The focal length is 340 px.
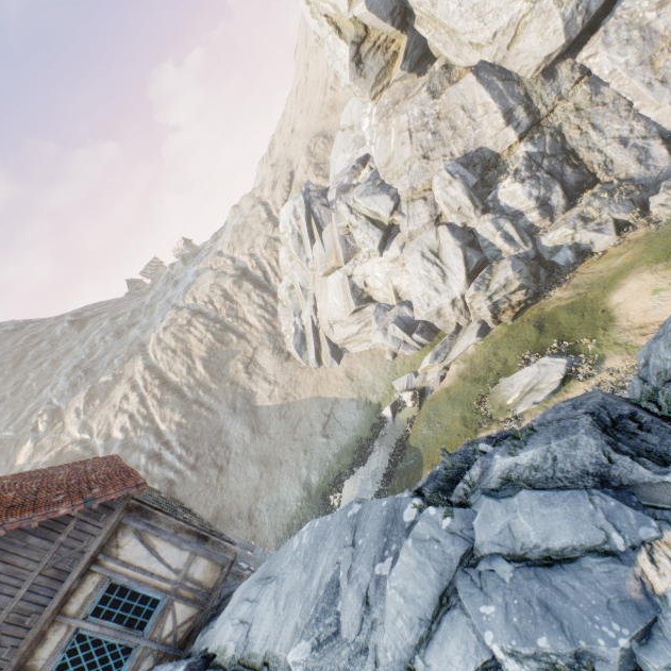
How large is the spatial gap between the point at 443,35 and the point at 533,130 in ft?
26.6

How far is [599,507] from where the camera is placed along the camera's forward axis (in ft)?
12.5

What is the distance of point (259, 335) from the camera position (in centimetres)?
3782

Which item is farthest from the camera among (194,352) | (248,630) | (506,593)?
(194,352)

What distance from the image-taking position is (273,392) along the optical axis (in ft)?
107

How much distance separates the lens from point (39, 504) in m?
6.99

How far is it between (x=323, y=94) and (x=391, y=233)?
3822 centimetres

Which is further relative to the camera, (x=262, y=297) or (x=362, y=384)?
(x=262, y=297)

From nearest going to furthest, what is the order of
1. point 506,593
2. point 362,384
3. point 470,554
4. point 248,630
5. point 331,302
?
1. point 506,593
2. point 470,554
3. point 248,630
4. point 362,384
5. point 331,302

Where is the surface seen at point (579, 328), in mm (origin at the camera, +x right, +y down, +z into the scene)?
(10674, -339, 14907)

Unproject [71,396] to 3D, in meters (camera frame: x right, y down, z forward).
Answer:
(-39.25, 8.98, 50.73)

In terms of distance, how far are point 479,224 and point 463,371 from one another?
911cm

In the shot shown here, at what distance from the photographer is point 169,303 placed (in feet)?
192

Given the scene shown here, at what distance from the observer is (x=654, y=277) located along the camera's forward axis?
13.2 m

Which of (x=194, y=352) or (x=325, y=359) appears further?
(x=194, y=352)

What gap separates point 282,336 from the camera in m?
36.2

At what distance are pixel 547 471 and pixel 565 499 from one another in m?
0.49

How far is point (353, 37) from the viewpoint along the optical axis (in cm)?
2318

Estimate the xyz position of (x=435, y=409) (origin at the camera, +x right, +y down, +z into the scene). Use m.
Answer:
(5.51, 4.09, 18.78)

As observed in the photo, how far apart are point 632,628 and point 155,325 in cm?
5977

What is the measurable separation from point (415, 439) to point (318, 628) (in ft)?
48.6

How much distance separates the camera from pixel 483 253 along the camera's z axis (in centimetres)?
2113

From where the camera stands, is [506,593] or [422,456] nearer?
[506,593]
